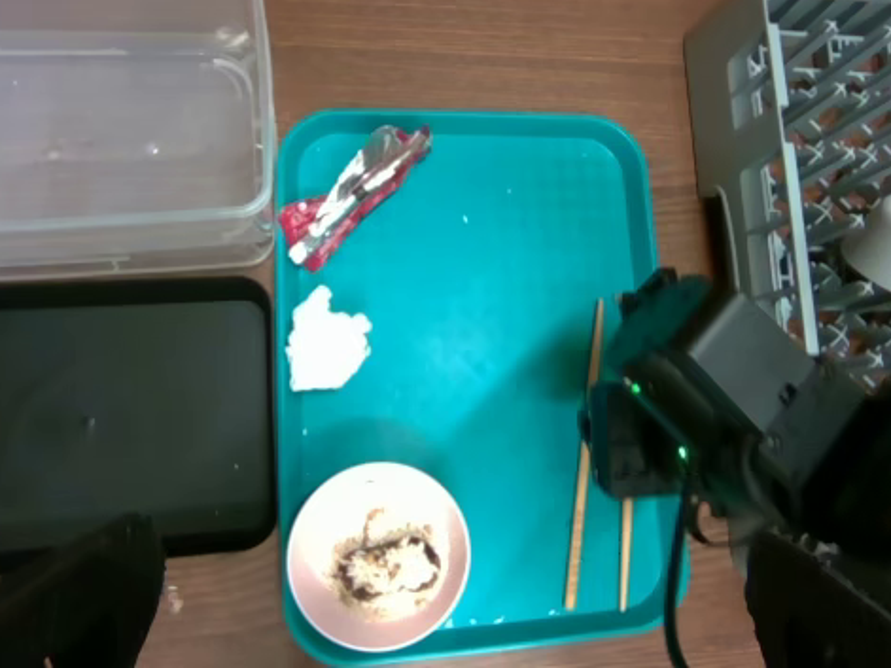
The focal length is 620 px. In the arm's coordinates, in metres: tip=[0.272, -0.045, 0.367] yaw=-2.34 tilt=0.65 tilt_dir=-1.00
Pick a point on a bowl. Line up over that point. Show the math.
Bowl: pixel (377, 485)
Where the gripper would land: (369, 463)
Offset right in the image ≈ 0.006 m
Offset up in the image ≈ -0.016 m
Image right, in the arm's axes = (cos(yaw), sin(yaw)) = (cos(-2.34), sin(-2.34)) = (-0.696, -0.718)
Image up, in the arm's axes = (-sin(yaw), cos(yaw)) = (0.718, -0.696)
Move = offset right · image right + offset up · image up = 0.006 · (-0.696, -0.718) + (-0.016) · (0.718, -0.696) = (-0.016, 0.007) m
Goal = tip + move = (0.272, -0.045) + (-0.016, 0.007) = (0.256, -0.038) m
Length of the move = √((-0.016)² + 0.007²) = 0.017 m
Lined up before moving (within 0.02 m)? 0.017 < 0.02, so yes
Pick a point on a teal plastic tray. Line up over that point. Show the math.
Teal plastic tray: pixel (507, 235)
Where the gripper would land: (369, 463)
Offset right in the image ≈ 0.108 m
Offset up in the image ≈ 0.181 m
Image right, in the arm's axes = (cos(yaw), sin(yaw)) = (cos(-2.34), sin(-2.34)) = (-0.696, -0.718)
Image up, in the arm's axes = (-sin(yaw), cos(yaw)) = (0.718, -0.696)
Move = offset right · image right + offset up · image up = 0.108 · (-0.696, -0.718) + 0.181 · (0.718, -0.696) = (0.055, -0.204) m
Goal = tip + move = (0.272, -0.045) + (0.055, -0.204) = (0.327, -0.249) m
Length of the move = √(0.055² + (-0.204)²) = 0.211 m
Lined up before moving (within 0.02 m)? 0.211 ≥ 0.02, so no
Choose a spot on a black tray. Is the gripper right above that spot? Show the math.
Black tray: pixel (63, 402)
Where the gripper would land: (369, 463)
Offset right in the image ≈ -0.214 m
Offset up in the image ≈ 0.039 m
Image right, in the arm's axes = (cos(yaw), sin(yaw)) = (cos(-2.34), sin(-2.34)) = (-0.696, -0.718)
Image up, in the arm's axes = (-sin(yaw), cos(yaw)) = (0.718, -0.696)
Move = offset right · image right + offset up · image up = -0.214 · (-0.696, -0.718) + 0.039 · (0.718, -0.696) = (0.177, 0.127) m
Goal = tip + move = (0.272, -0.045) + (0.177, 0.127) = (0.449, 0.082) m
Length of the move = √(0.177² + 0.127²) = 0.218 m
Lined up (within 0.02 m)? 0.218 ≥ 0.02, so no
